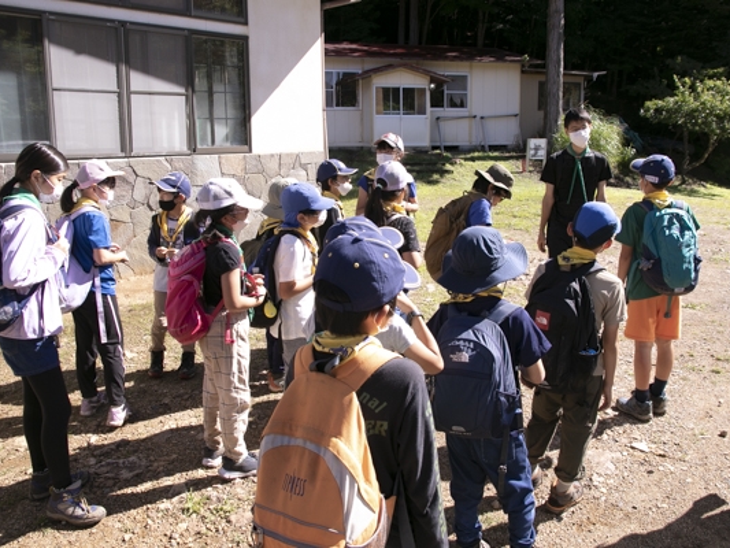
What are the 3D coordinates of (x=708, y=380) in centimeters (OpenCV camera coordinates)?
(273, 84, 495)

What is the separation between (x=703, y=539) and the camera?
122 inches

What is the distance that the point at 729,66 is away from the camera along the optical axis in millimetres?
26047

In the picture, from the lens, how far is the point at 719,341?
19.0 feet

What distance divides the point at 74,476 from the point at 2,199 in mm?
1562

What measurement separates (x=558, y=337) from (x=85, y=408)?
10.7 ft

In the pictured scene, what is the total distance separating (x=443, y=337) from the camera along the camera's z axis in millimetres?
2535

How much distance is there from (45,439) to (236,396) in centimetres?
96

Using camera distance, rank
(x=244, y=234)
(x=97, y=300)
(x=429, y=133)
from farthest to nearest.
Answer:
(x=429, y=133), (x=244, y=234), (x=97, y=300)

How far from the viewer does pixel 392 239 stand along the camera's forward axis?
2811mm

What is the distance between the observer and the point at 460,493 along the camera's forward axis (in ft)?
8.76

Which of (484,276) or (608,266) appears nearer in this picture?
(484,276)

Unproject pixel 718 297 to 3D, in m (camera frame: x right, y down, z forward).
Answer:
(4.08, 0.28, 7.20)

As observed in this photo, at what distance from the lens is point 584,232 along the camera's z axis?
9.96 feet

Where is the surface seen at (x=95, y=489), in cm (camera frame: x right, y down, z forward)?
(-153, 123, 344)

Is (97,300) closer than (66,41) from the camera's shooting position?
Yes

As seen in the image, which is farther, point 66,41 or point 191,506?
point 66,41

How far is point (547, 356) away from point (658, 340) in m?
1.64

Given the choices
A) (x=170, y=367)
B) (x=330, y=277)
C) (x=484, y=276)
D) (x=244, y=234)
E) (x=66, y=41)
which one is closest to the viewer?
(x=330, y=277)

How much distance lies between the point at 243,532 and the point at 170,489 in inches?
23.4

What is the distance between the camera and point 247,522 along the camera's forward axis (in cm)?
317

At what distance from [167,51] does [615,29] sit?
2726 centimetres

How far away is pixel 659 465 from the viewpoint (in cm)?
376
